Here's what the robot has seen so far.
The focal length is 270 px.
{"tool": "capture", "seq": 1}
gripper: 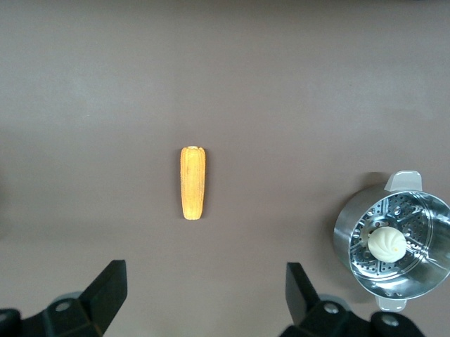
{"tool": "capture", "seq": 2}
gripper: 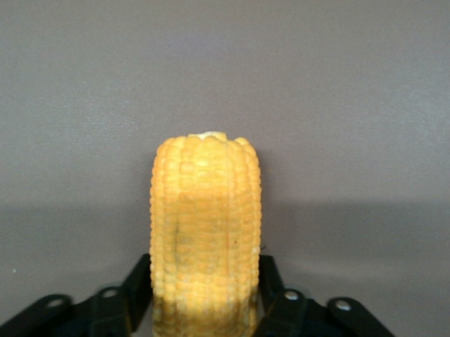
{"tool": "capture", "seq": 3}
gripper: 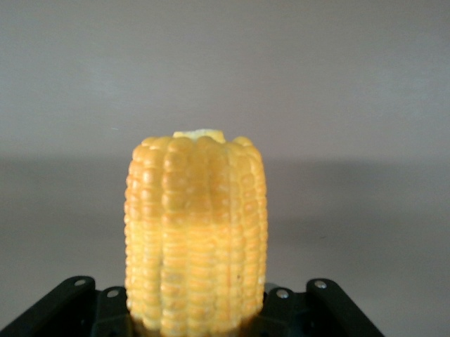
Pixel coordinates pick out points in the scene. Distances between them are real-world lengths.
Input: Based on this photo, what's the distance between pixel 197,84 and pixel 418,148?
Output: 258 millimeters
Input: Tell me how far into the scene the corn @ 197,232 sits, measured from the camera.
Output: 89 millimeters
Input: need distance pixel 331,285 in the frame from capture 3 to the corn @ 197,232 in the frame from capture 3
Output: 57 millimeters
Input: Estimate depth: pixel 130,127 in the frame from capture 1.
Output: 577 millimeters
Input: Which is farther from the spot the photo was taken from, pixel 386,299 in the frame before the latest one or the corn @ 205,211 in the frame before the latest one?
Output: Pixel 386,299 in the frame before the latest one
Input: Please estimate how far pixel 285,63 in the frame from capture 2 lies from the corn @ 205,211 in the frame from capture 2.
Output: 97 millimeters
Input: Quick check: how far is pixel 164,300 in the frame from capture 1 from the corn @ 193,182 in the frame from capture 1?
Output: 305 millimeters
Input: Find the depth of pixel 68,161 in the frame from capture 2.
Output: 156 millimeters
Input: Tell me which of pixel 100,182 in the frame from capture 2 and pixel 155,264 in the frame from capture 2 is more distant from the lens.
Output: Pixel 100,182 in the frame from capture 2
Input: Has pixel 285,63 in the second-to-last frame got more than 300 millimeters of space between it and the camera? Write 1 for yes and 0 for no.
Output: 0
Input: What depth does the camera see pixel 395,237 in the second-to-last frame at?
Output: 148 millimeters
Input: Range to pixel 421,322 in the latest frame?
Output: 339 millimeters
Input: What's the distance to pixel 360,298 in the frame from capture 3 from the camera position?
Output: 337 millimeters
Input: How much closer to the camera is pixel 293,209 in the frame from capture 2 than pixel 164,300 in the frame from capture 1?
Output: 489 millimeters
